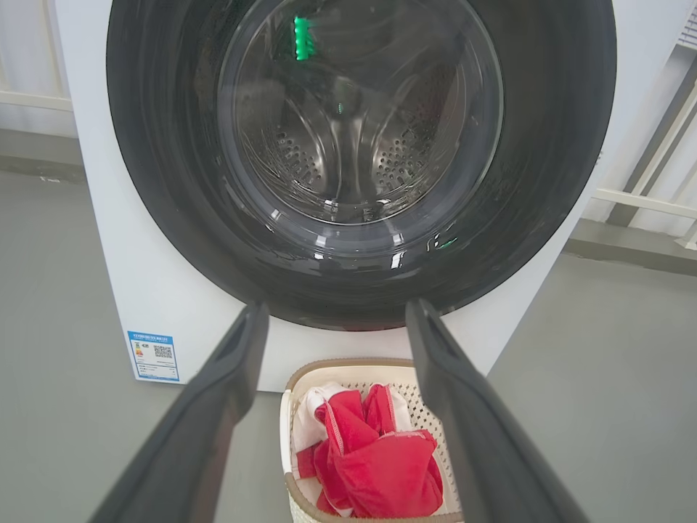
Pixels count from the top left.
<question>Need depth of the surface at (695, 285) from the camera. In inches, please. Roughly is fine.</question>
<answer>about 53 in</answer>
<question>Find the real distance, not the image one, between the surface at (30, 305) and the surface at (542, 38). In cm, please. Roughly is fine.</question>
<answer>about 83 cm</answer>
